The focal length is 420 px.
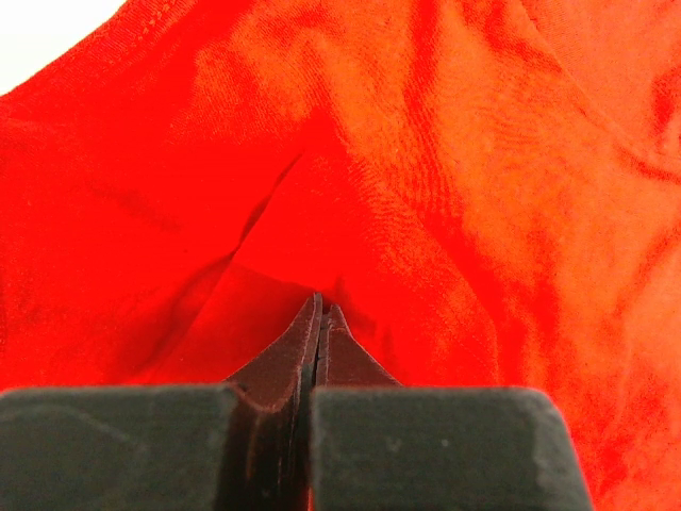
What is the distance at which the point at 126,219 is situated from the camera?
0.400ft

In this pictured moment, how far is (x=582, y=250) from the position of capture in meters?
0.187

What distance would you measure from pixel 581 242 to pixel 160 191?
174mm

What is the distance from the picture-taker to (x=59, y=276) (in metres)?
0.122

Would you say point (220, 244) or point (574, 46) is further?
point (574, 46)

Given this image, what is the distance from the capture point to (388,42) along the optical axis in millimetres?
135

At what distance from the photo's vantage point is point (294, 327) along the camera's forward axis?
117 millimetres

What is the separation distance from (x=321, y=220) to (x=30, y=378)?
0.340 feet

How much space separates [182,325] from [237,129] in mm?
67

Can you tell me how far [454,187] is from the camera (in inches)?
6.18

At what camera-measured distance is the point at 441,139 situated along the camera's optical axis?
0.150 m

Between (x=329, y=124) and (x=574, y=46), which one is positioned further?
(x=574, y=46)

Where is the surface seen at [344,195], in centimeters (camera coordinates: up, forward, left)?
(2.2, 13.9, 0.0)

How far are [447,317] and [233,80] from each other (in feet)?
0.375

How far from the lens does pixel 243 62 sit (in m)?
0.123

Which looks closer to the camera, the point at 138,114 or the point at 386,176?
the point at 138,114

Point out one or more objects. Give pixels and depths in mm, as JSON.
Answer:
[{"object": "red t-shirt", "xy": [426, 160], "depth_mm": 150}]

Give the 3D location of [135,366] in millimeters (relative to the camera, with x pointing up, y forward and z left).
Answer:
(-36, 139, 70)
